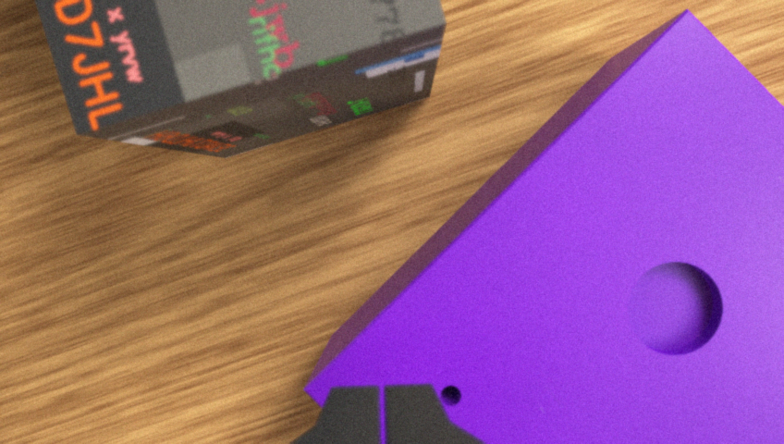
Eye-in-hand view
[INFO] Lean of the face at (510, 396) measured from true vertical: 90°
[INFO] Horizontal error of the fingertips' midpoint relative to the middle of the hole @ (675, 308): 58 millimeters
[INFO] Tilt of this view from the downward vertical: 3°
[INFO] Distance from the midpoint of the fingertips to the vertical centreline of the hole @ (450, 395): 13 millimeters
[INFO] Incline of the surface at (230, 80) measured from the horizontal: 0°
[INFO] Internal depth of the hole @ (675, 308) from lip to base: 5 millimeters
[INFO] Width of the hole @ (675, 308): 19 millimeters
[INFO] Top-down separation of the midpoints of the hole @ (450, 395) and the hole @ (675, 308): 47 millimeters
